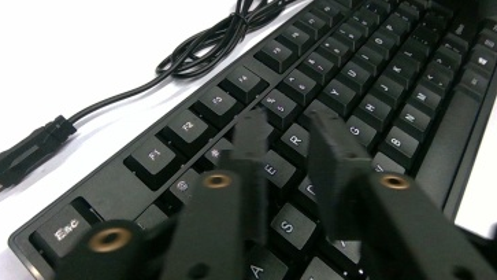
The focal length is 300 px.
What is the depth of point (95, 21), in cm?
19.4
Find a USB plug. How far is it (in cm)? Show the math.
Position in the image: (17, 161)
Opposite edges: (10, 148), (27, 173)
Size in the image = sqrt((27 - 10)^2 + (173 - 148)^2) = 30 px
Real size ≈ 1.3 cm
Depth = focal length * real size / size in the image = 300 * 1.3 / 30 = 13.0 cm
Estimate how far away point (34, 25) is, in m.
0.185
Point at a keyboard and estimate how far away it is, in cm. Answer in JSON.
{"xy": [385, 56], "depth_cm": 18.1}
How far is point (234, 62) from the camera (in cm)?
16.2
